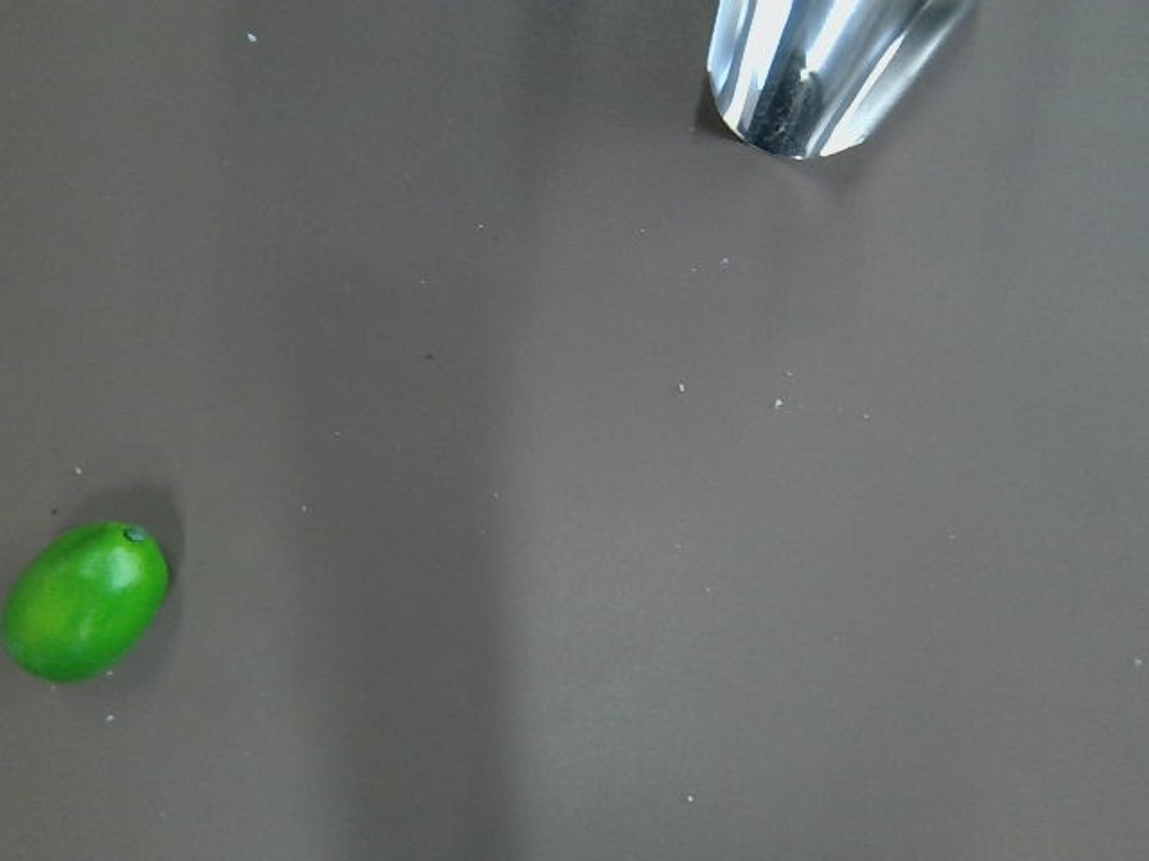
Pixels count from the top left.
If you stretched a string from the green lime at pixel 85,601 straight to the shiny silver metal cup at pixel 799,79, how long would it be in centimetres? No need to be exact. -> Approximately 34 centimetres.
